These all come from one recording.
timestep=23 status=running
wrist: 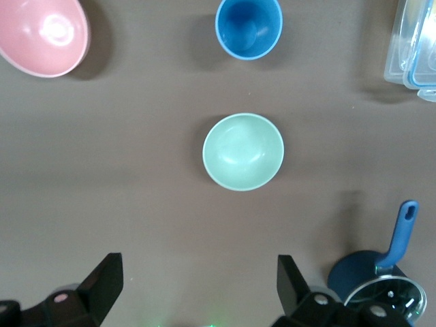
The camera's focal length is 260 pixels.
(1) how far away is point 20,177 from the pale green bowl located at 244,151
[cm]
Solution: 42.8
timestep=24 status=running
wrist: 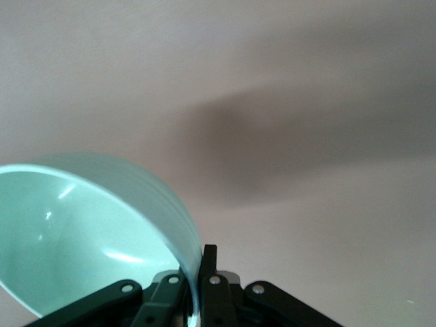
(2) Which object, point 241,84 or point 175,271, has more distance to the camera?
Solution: point 241,84
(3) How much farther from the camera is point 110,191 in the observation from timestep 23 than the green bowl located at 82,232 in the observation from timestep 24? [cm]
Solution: 33.4
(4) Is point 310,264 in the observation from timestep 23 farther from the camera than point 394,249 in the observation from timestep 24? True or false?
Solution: True.
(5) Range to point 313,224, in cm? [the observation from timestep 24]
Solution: 33.9
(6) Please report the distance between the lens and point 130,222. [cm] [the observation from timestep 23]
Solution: 54.1
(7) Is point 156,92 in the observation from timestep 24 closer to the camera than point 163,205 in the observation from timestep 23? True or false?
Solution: True.
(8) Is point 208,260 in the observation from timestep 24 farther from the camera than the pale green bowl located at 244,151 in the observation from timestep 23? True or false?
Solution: False.
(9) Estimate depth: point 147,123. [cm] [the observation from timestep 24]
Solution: 29.9
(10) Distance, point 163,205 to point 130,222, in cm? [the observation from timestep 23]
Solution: 8.1
